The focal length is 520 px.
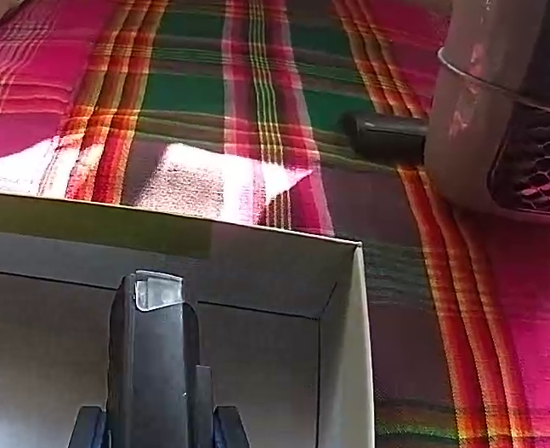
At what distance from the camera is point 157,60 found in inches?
10.00

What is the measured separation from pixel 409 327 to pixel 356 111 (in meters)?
0.111

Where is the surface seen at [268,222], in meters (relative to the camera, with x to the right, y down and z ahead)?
(-0.002, 0.000, 0.182)

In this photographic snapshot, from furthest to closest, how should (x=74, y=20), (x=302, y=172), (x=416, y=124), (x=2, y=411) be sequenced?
(x=74, y=20)
(x=416, y=124)
(x=302, y=172)
(x=2, y=411)

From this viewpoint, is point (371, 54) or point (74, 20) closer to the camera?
point (74, 20)

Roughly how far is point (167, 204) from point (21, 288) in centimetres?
5.9

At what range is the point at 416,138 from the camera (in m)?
0.230

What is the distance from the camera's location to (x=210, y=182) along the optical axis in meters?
0.191

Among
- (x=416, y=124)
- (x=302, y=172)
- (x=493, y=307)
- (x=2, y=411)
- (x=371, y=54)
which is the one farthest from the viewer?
(x=371, y=54)

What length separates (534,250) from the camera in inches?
8.19

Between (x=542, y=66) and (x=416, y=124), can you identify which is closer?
(x=542, y=66)

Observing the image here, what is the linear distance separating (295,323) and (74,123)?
126mm

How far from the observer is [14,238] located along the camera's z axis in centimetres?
13.2

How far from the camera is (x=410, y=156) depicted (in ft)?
0.754

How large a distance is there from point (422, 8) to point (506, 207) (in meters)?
0.250

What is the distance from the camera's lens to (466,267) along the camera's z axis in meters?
0.191

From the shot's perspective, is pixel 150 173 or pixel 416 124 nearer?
pixel 150 173

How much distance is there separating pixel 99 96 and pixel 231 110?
0.060 m

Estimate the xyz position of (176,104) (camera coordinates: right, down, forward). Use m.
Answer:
(-0.042, -0.054, 0.226)

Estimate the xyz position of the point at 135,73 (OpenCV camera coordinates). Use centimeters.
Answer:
(-6.5, -7.4, 24.2)

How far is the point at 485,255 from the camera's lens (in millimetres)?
198

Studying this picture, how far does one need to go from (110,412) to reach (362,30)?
29.5 centimetres

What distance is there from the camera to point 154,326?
112 mm
